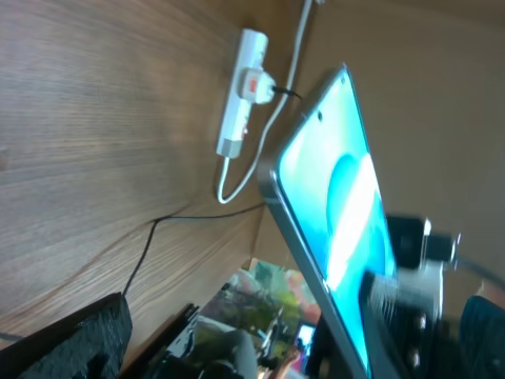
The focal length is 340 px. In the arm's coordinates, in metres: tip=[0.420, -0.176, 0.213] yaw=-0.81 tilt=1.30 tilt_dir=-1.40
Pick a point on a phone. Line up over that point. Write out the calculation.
Phone: pixel (319, 187)
Going straight down, the gripper lands: left of the image
Gap right in the image ≈ 0.042 m
Gap up in the image ≈ -0.002 m
Image right, in the arm's axes = (cos(yaw), sin(yaw)) = (cos(-0.81), sin(-0.81)) = (0.689, -0.724)
Image up, in the arm's axes = (-sin(yaw), cos(yaw)) = (0.724, 0.689)
Move = gap right * image right + gap up * image up = 0.042 * (0.689, -0.724) + (-0.002) * (0.724, 0.689) = (0.027, -0.032) m
Target = tip + move = (0.420, -0.176) + (0.027, -0.032) = (0.447, -0.208) m
Distance to move = sqrt(0.027^2 + (-0.032)^2) = 0.042 m
Lined up before the move (within 0.02 m)? 0.042 >= 0.02, so no
